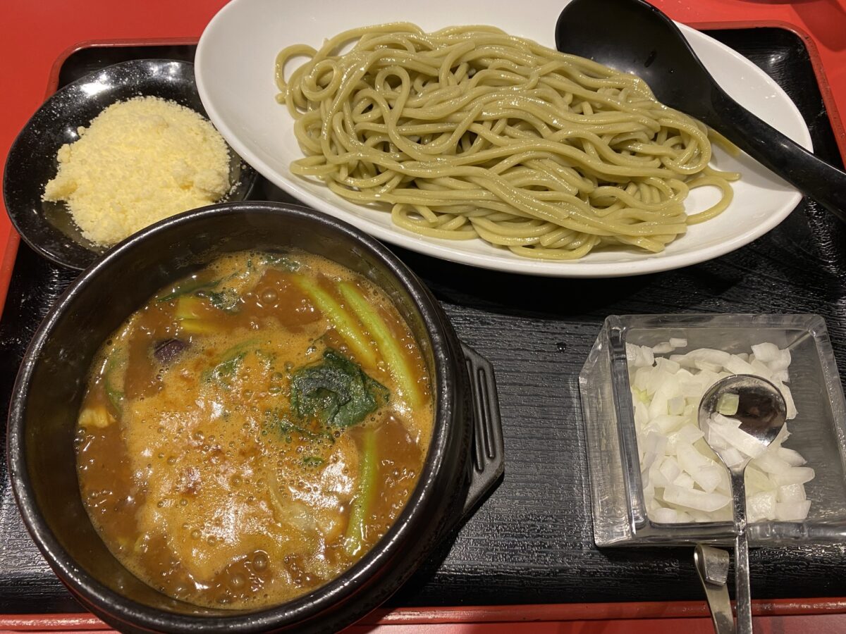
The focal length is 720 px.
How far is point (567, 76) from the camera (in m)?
0.374
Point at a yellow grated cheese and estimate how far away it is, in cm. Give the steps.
Location: (139, 168)
Edges: (45, 199), (223, 139)
Size in pixels = sqrt((223 - 45)^2 + (199 - 139)^2) = 188 px
True size: about 8.8 cm
Depth = focal length * true size / size in pixels = 720 * 8.8 / 188 = 33.7 cm
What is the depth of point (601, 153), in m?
0.354
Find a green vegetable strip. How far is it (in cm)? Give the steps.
Location: (362, 495)
Edges: (352, 554), (374, 430)
Size in pixels = sqrt((374 - 352)^2 + (554 - 430)^2) = 126 px
True size: about 4.3 cm
Depth = focal length * true size / size in pixels = 720 * 4.3 / 126 = 24.6 cm
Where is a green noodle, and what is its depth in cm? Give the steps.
Location: (495, 139)
Edges: (279, 88), (729, 193)
Size in pixels = sqrt((729 - 279)^2 + (193 - 88)^2) = 462 px
True size: about 22.8 cm
Depth = focal length * true size / size in pixels = 720 * 22.8 / 462 = 35.5 cm
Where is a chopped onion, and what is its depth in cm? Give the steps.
Location: (687, 446)
Edges: (646, 346), (768, 519)
Size in pixels = sqrt((768 - 646)^2 + (519 - 346)^2) = 212 px
True size: about 8.4 cm
Depth = focal length * true size / size in pixels = 720 * 8.4 / 212 = 28.5 cm
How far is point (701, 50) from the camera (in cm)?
36.3
